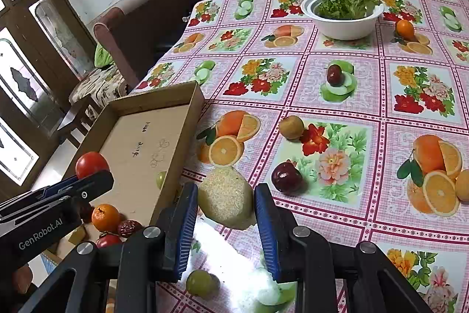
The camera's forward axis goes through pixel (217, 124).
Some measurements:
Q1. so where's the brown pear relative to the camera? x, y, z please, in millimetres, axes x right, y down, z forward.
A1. (70, -4, 232)

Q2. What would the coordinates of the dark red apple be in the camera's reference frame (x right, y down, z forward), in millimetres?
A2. (56, 42, 196)

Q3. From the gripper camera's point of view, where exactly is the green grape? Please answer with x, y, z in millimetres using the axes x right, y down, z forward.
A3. (-20, 127, 160)

